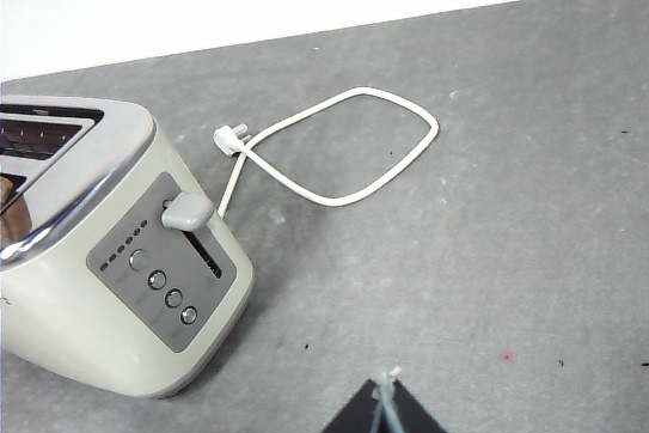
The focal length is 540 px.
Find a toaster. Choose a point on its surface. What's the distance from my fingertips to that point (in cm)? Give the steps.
Where the fingertips would meet: at (391, 389), depth ≈ 13.4 cm
Toaster: at (109, 299), depth ≈ 34.2 cm
Forward = object depth - fingertip depth = 34.2 - 13.4 = 20.8 cm
Right of the fingertips ≈ -17.8 cm
Down from the fingertips ≈ -1.7 cm
Distance = √(forward² + right² + down²) = √(20.8² + (-17.8)² + (-1.7)²) = 27.4 cm
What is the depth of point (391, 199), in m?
0.522
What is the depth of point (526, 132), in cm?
53.4
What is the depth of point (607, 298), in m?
0.398
